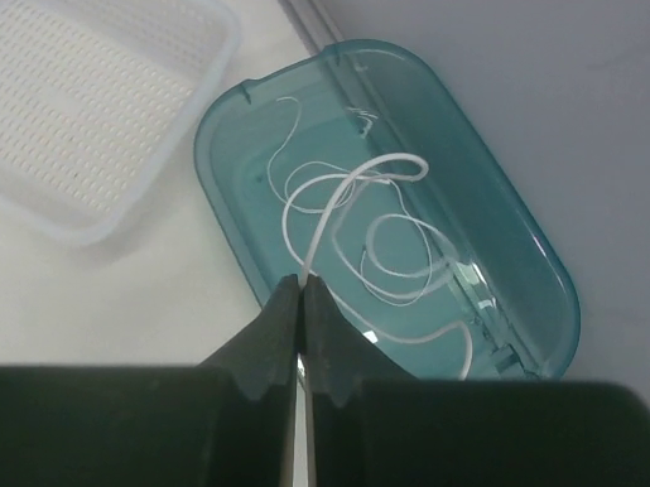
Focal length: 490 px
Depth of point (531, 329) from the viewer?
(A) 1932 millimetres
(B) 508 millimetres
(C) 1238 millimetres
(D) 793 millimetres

(B)

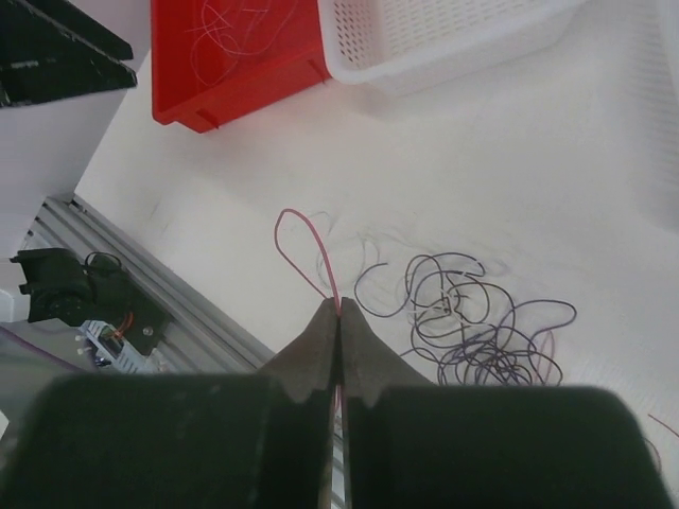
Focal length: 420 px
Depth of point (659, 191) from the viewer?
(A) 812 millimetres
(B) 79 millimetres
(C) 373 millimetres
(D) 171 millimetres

(C)

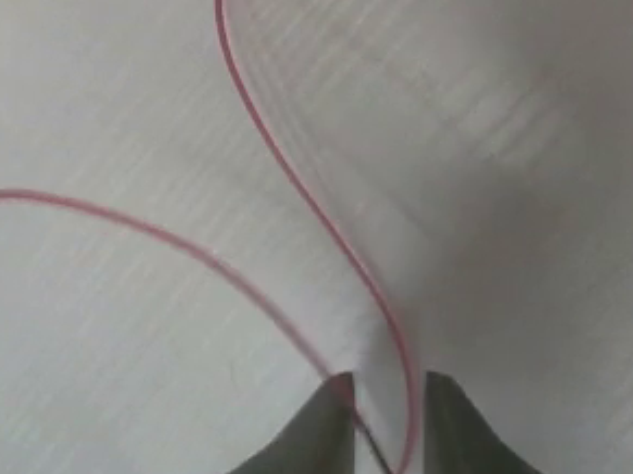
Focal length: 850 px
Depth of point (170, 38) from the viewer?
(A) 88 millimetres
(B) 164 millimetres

(B)

